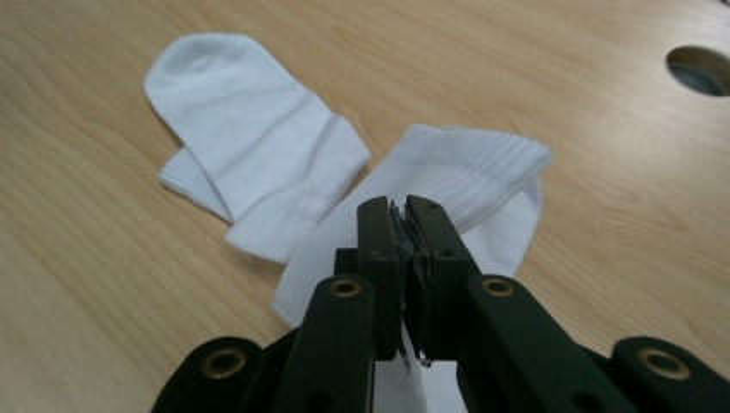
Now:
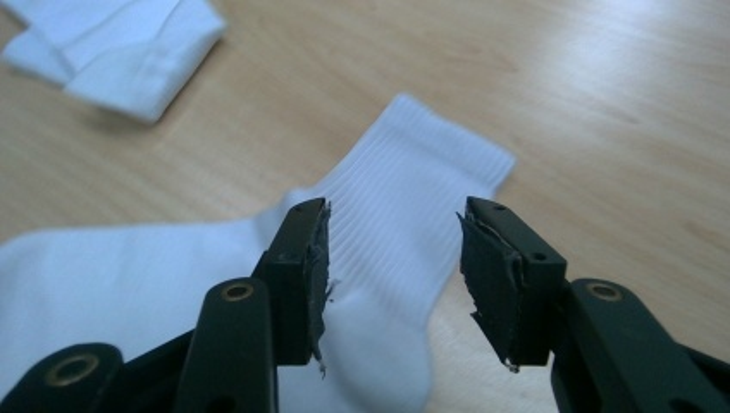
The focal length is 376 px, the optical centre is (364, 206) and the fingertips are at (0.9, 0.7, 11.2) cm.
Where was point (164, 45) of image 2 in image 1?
[314, 185]
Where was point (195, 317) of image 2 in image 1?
out of view
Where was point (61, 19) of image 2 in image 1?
[212, 142]
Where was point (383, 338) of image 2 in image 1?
out of view
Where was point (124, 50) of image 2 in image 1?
[281, 195]
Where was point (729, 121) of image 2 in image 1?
out of view
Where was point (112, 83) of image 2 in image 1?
[269, 235]
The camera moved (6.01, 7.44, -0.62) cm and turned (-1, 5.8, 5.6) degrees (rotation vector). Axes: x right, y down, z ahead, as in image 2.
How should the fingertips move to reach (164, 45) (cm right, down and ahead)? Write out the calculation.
Match in image 1: (314, 185)
Lens distortion: small
With the camera's turn undone = (314, 185) rotated by (1, -5.8, -5.6) degrees = (272, 185)
Disparity in y = 185 - 45 = 140 px
Pixels from centre = 185 - 206 = -21 px
Depth = (focal length · move down - pixels from centre · move ahead) / disparity = (376 · 7.44 - (-21) · (-0.62)) / 140 = (2797.44 - 13.02) / 140 = 2784.42 / 140 = 19.9 cm
Right of the camera = (x - centre x) · depth / focal length = (164 - 364) · 19.9 / 376 = -10.6 cm
Down from the camera = (y - centre y) · depth / focal length = (45 - 206) · 19.9 / 376 = -8.5 cm
Offset = (right, down, depth) - fingertips = (-10.6, -8.5, 19.9) - (0.9, 0.7, 11.2) = (-11.5, -9.2, 8.7) cm
Between the fingers? no
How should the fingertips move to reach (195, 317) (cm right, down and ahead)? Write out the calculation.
Match in image 1: out of view, so can't triangulate
Depth ≈ 15.2 cm
Right of the camera = (x - centre x) · depth / focal length = (195 - 364) · 15.2 / 376 = -6.8 cm
Down from the camera = (y - centre y) · depth / focal length = (317 - 206) · 15.2 / 376 = 4.5 cm
Offset = (right, down, depth) - fingertips = (-6.8, 4.5, 15.2) - (0.9, 0.7, 11.2) = (-7.7, 3.8, 4.0) cm
Between the fingers? no
